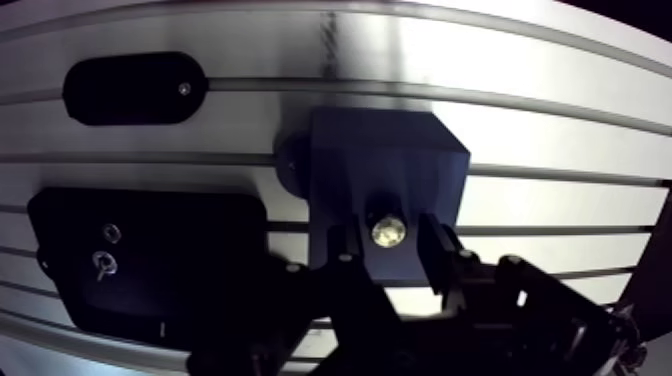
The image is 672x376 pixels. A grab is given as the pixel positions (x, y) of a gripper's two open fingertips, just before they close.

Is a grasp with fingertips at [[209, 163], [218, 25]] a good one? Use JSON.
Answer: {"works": false, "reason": "slips"}

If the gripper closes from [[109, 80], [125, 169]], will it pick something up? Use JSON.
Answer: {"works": false, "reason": "finger_hits_object"}

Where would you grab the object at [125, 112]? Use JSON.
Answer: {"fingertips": [[128, 39], [136, 138]]}

